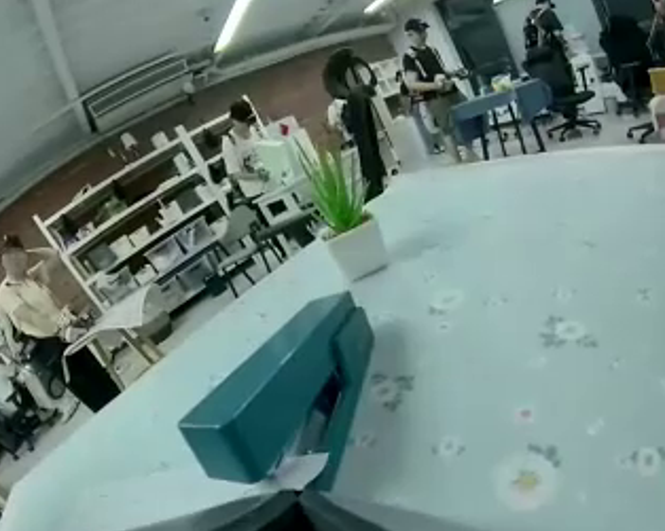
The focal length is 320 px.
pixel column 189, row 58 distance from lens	12 ft.
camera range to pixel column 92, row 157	12 ft.
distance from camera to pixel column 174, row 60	11 ft.
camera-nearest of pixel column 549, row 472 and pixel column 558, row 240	Pixel column 549, row 472.
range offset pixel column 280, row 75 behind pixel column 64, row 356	10 ft.
